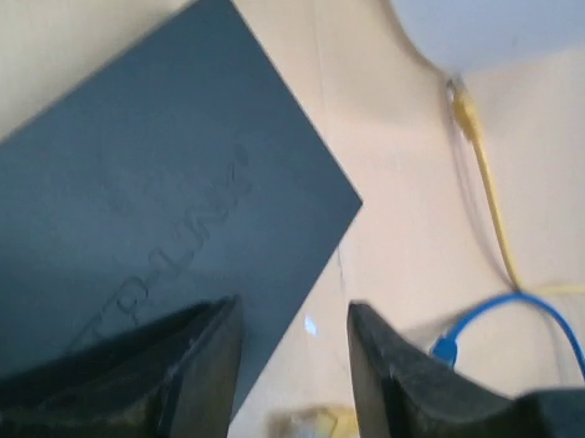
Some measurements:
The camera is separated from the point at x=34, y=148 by 0.119 m.
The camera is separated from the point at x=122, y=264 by 0.130 m.
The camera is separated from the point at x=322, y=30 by 0.239 m.
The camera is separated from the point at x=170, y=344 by 0.105 m.
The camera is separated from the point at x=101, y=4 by 0.165 m.
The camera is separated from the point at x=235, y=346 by 0.138 m.
